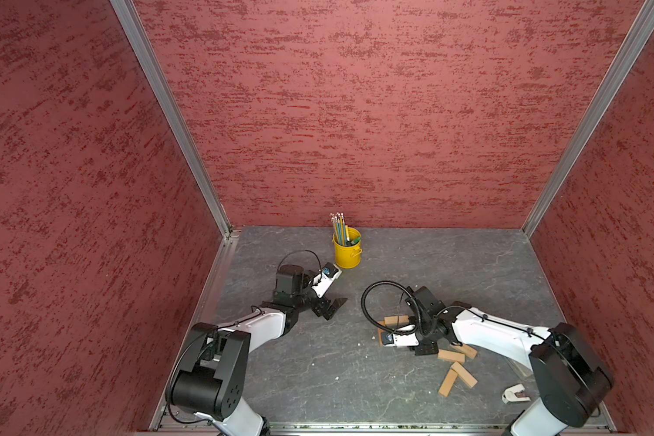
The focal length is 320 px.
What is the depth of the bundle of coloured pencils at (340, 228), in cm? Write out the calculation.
Edge pixels: (337, 211), (344, 245)
True size ≈ 11.2 cm
Size in pixels = √((344 − 337)² + (245 − 211)²) = 35 px
Depth = focal length × true size ÷ size in pixels = 320 × 11.2 ÷ 35 = 102.4 cm
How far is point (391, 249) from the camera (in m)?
1.18
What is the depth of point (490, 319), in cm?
59.3
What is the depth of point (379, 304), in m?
1.02
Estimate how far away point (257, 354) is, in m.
0.92
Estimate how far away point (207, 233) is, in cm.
113.9
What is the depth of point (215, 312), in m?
1.00
